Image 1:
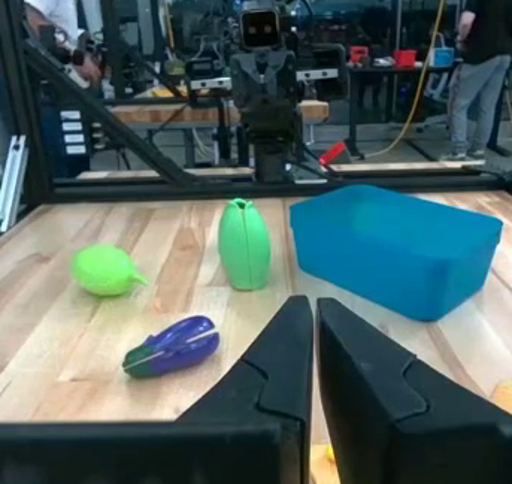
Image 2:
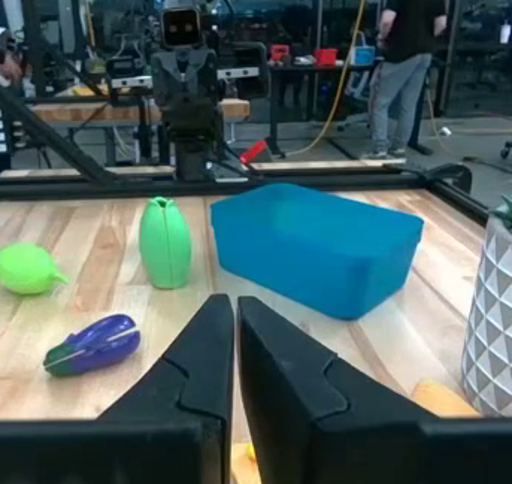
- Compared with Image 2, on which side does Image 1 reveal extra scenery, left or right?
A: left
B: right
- A
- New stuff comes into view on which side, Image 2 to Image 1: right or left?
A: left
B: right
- A
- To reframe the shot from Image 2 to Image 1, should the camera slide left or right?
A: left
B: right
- A
